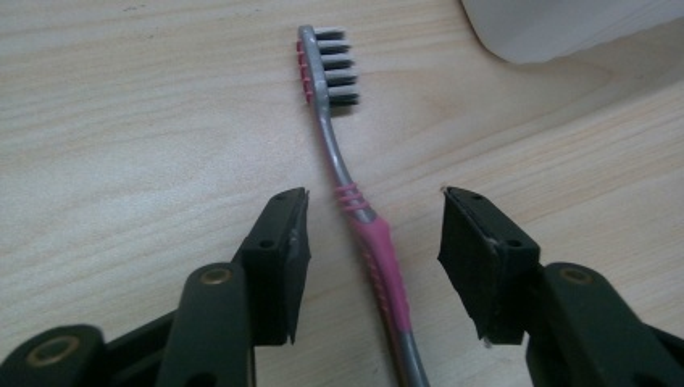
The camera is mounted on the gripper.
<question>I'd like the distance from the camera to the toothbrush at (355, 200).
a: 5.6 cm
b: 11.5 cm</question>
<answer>b</answer>
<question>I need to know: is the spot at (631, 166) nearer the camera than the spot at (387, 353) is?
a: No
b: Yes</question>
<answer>a</answer>
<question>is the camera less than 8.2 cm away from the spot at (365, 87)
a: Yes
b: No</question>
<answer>b</answer>
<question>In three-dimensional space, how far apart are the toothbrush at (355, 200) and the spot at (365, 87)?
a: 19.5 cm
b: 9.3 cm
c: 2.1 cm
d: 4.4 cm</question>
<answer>d</answer>
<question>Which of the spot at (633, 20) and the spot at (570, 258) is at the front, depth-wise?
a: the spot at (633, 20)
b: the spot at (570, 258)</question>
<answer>a</answer>
